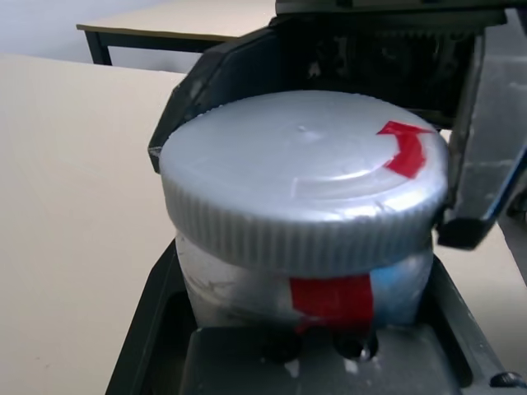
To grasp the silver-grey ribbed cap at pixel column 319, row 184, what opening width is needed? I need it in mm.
56 mm
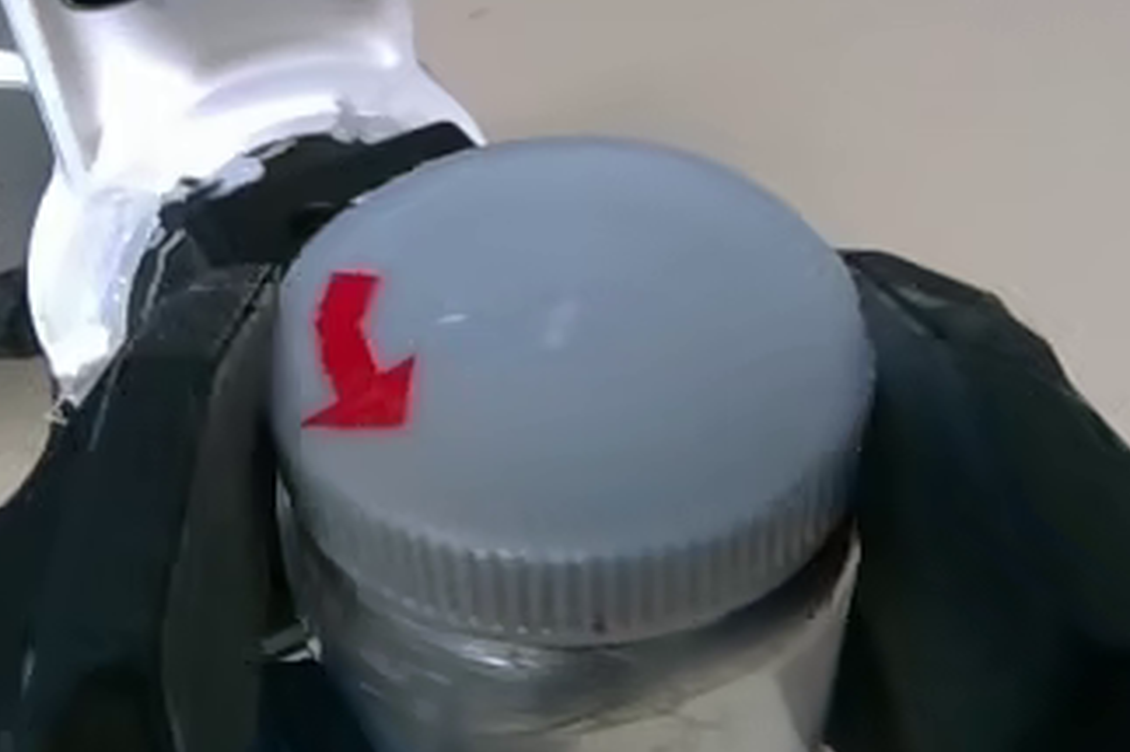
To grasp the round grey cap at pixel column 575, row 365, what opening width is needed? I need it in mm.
47 mm
